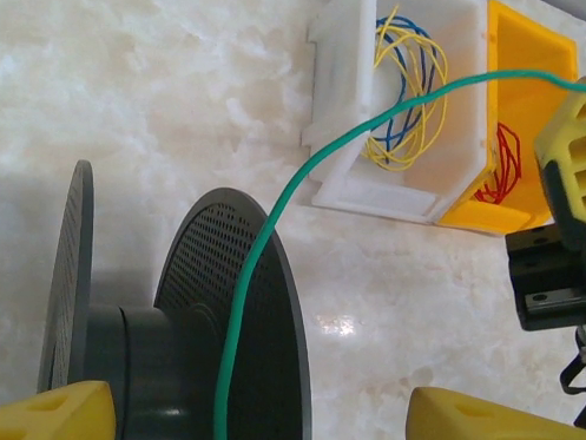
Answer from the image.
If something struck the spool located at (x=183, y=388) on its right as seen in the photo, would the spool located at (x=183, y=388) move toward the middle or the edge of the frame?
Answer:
the edge
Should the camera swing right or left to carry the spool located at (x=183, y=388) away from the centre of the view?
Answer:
right
